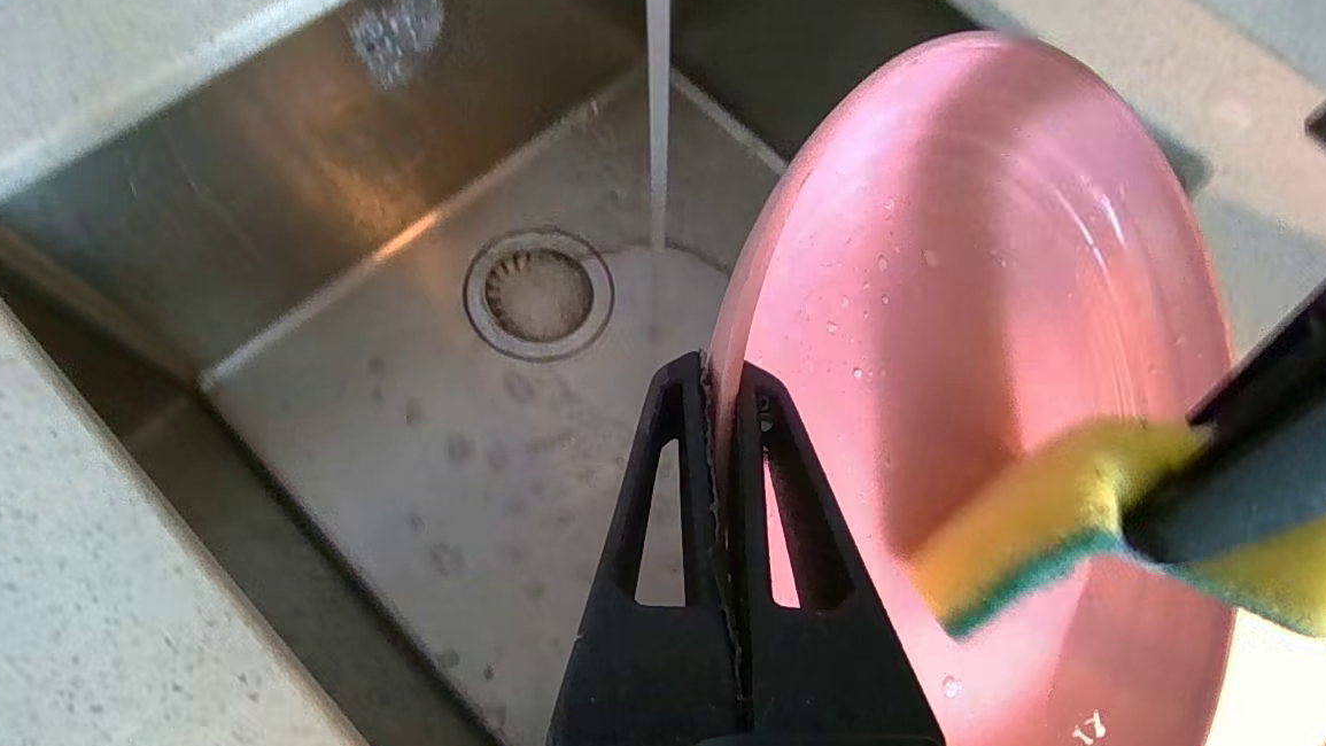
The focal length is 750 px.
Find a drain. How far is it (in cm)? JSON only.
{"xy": [539, 286], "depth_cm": 61.2}
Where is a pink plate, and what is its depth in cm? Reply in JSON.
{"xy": [972, 303], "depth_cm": 19.1}
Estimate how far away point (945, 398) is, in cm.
18.9
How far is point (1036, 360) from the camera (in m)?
0.20
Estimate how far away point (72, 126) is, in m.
0.38
